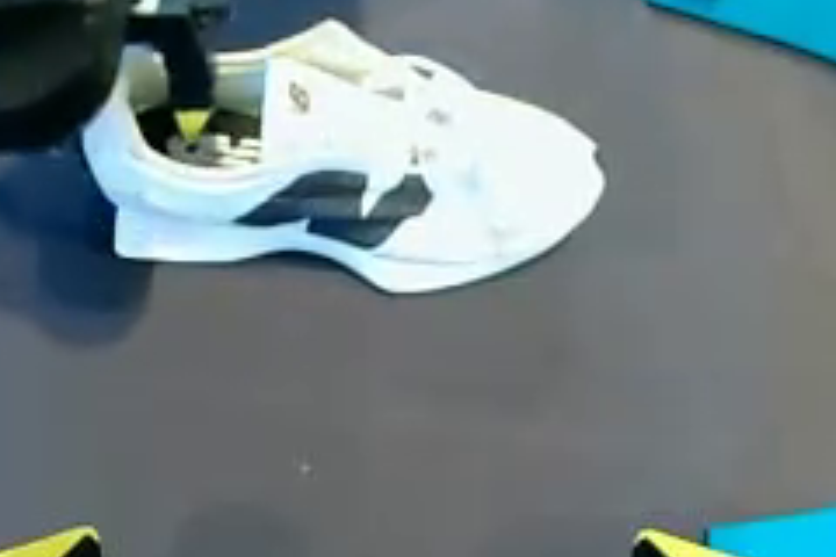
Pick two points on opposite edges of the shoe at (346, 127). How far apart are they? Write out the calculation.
True size ≈ 12.0 cm
Edge pixels: (330, 255), (358, 38)
Apparent size = √((358 - 330)² + (255 - 38)²) = 219 px
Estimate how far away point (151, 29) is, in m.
0.275
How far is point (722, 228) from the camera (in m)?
0.476
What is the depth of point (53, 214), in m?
0.405
